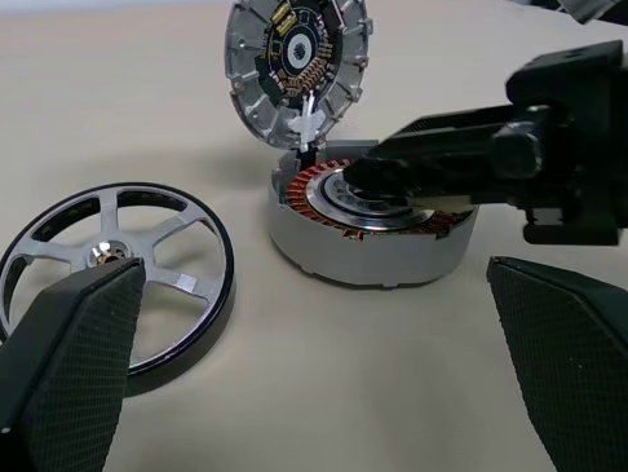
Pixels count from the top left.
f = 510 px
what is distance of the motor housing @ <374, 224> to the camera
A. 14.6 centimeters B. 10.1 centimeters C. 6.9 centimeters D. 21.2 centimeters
D
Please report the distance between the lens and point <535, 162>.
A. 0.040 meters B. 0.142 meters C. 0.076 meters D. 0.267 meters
B
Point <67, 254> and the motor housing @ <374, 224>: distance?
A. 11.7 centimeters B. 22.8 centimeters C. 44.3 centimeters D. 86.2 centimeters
A
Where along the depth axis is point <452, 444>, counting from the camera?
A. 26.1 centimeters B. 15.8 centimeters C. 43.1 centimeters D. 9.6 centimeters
B
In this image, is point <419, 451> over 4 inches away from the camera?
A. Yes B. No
A
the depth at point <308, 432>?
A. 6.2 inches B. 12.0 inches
A
